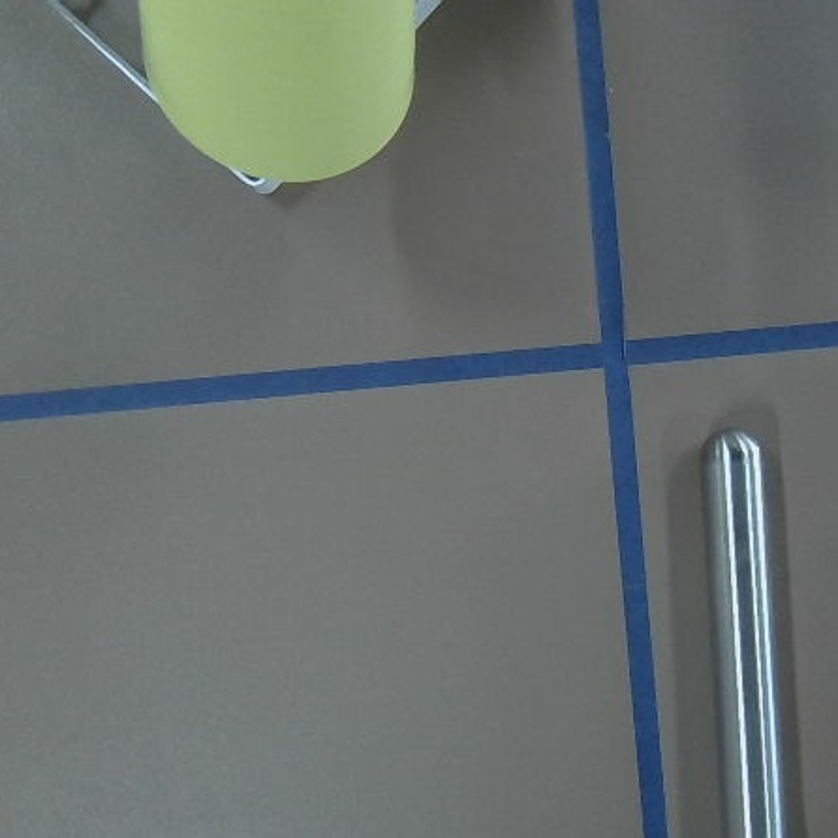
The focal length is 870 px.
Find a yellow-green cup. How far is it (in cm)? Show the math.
Location: (290, 89)
Endpoints: (155, 91), (410, 91)
Span in pixels = 410 − 155 = 255 px
Real span ≈ 7.1 cm
Distance from the camera = focal length × real span / span in pixels = 870 × 7.1 / 255 = 24.2 cm
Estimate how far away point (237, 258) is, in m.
0.336
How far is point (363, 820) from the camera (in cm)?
35.2
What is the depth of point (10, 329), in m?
0.334
